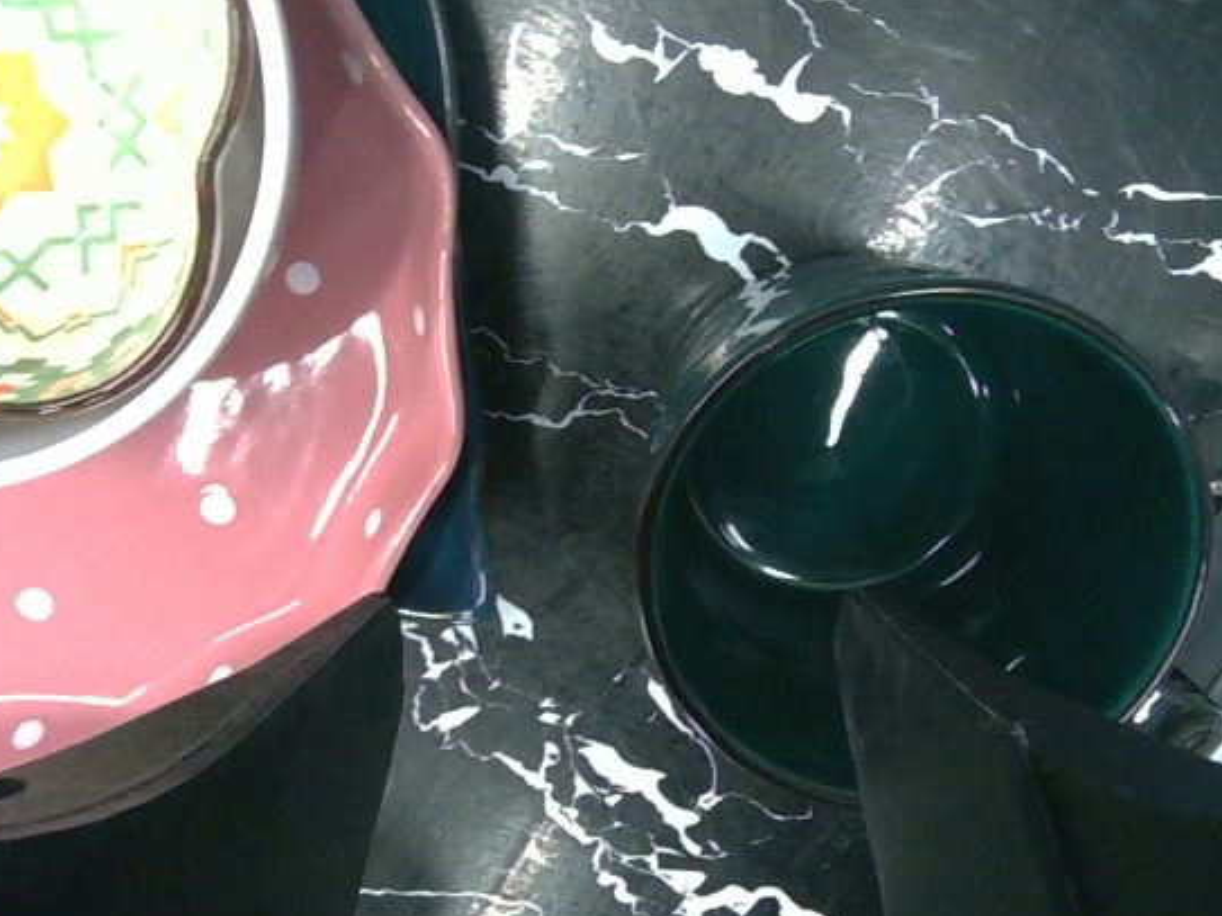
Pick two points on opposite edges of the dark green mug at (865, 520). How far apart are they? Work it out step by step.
Physical size ≈ 8.5 cm
Opposite edges: (641, 587), (1182, 427)
Apparent size = sqrt((1182 - 641)^2 + (587 - 427)^2) = 564 px
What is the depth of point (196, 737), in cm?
8.9
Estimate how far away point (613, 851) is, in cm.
26.8
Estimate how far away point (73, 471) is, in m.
0.19
